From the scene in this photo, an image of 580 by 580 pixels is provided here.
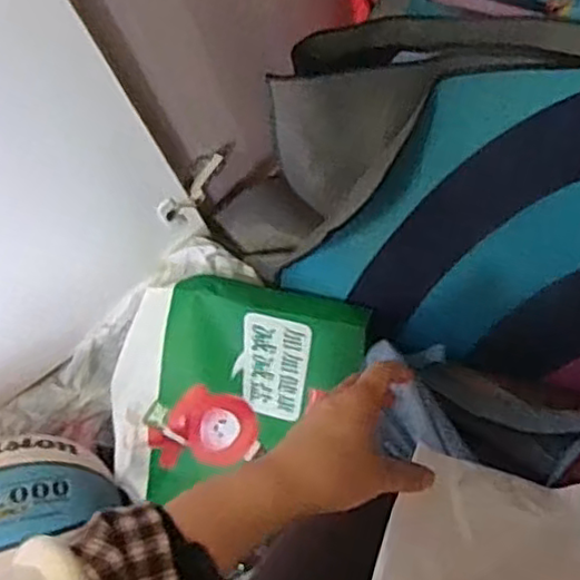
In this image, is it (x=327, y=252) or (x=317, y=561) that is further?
(x=327, y=252)

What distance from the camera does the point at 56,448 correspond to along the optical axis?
0.918 metres

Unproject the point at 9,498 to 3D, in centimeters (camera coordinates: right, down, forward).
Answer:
(-30.1, 22.4, 84.4)

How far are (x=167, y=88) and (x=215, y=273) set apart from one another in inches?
10.14

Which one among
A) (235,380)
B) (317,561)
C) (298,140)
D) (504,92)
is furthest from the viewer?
(235,380)

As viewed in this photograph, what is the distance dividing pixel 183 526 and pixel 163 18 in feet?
1.865

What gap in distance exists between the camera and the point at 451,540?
1.657 ft

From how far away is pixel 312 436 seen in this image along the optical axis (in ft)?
1.387

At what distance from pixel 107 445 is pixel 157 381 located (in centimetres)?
11.5

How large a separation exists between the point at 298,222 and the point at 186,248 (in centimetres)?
15.6

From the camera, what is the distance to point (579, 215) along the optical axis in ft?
2.469

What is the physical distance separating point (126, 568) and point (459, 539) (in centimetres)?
25.8

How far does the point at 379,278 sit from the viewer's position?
0.868m

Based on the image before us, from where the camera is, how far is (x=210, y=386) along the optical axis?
942mm

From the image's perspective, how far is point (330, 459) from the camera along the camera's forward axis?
416mm

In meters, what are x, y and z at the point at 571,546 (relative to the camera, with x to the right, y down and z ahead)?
(0.209, 0.190, 0.522)

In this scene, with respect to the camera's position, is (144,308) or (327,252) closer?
(327,252)

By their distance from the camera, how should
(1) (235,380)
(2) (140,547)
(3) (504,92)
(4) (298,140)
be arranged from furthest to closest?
(1) (235,380)
(4) (298,140)
(3) (504,92)
(2) (140,547)

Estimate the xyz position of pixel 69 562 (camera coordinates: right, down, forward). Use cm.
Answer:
(-9.8, 12.2, 35.1)

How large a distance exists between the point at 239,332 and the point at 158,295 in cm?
11.7

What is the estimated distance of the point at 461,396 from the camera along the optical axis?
0.846 m

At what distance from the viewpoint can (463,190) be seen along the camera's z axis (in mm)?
807
